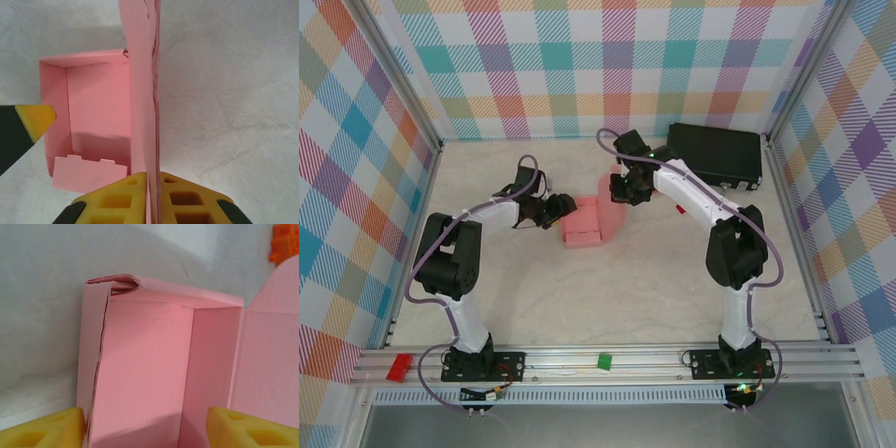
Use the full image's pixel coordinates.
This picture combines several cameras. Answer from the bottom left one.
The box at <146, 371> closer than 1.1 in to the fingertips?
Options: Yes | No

No

